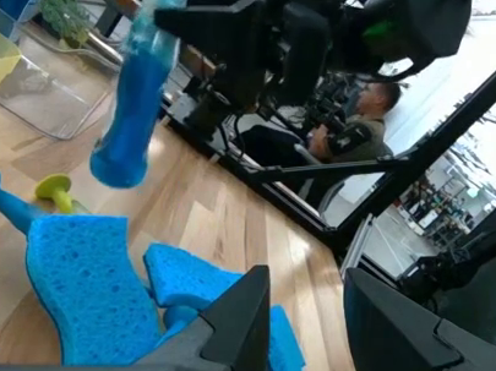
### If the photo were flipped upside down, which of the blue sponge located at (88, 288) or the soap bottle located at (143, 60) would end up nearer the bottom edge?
The soap bottle.

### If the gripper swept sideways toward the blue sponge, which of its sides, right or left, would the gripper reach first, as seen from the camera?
Right.

